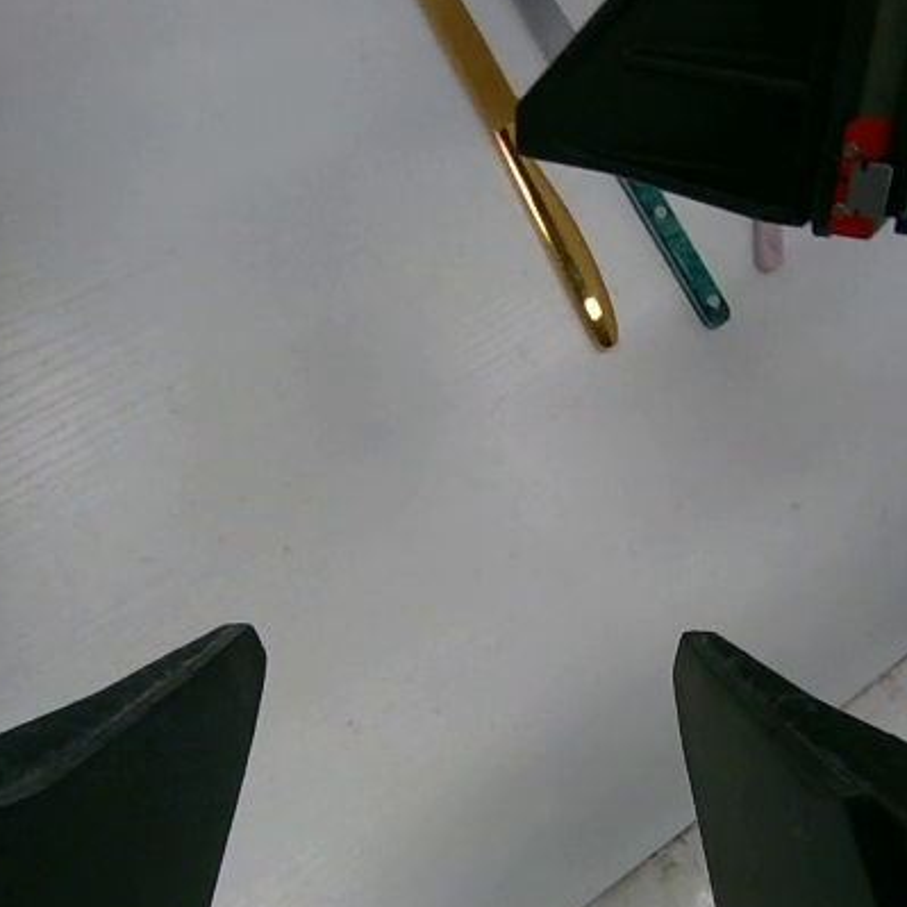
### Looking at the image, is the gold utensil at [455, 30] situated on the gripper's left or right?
For the gold utensil at [455, 30], it's left.

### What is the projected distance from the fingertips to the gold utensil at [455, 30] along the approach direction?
32.9 cm along the approach axis.

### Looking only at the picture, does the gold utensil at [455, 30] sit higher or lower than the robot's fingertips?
In the picture, the gold utensil at [455, 30] appears higher than the robot's fingertips.

